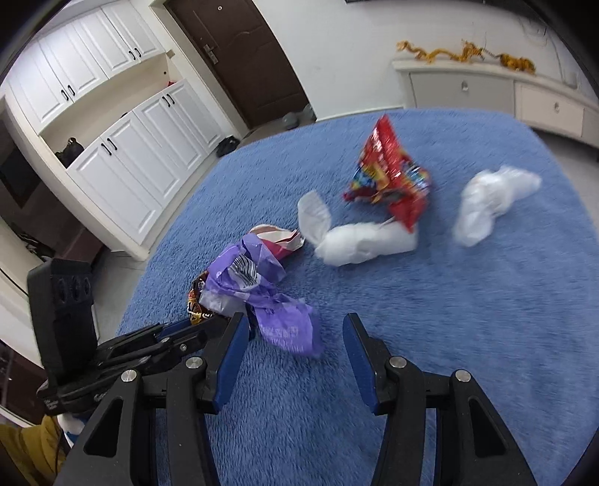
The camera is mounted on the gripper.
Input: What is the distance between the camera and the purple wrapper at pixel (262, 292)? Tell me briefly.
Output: Roughly 14.4 cm.
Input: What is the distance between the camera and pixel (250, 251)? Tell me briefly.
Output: Roughly 15.1 cm.
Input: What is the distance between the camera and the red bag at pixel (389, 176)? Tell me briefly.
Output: Roughly 13.2 cm.
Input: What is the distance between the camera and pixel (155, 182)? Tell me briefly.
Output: Roughly 149.6 cm.
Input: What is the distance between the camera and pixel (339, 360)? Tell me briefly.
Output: Roughly 12.1 cm.
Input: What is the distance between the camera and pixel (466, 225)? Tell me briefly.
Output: Roughly 11.4 cm.
